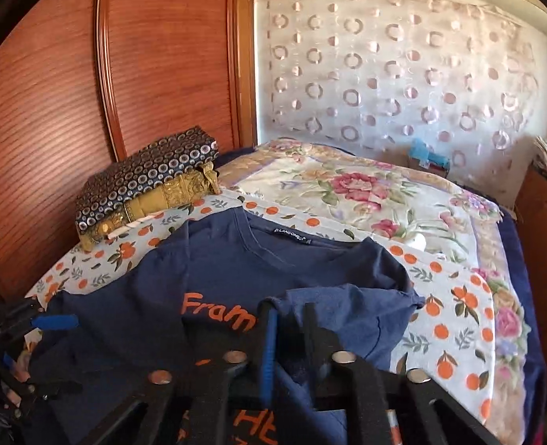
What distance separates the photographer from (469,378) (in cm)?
16.1

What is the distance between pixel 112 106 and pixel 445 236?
127.4 cm

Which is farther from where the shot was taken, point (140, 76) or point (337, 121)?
point (337, 121)

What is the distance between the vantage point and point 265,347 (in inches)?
3.28

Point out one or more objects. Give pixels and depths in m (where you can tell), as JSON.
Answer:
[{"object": "wooden headboard", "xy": [53, 109]}, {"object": "floral blanket", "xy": [354, 188], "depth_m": 1.001}]

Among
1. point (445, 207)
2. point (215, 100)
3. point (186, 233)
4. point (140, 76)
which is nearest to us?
point (186, 233)

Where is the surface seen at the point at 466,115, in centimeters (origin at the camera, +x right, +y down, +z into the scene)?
(132.9, -80.5, 123.4)

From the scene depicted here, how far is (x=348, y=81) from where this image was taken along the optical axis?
5.299 feet

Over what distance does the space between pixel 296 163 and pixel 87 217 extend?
1.01m

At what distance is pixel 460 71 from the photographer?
1.09 meters

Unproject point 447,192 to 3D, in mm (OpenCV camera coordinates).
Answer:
(832, -165, 979)

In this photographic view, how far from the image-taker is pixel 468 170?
1.39 m

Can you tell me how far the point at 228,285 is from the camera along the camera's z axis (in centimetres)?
27.5

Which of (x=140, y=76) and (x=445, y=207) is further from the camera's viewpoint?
(x=445, y=207)

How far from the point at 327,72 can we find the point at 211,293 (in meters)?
1.93

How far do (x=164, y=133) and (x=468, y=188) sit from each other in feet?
6.22

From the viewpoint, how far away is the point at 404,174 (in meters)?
1.11

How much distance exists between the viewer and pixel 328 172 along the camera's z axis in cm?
113.7
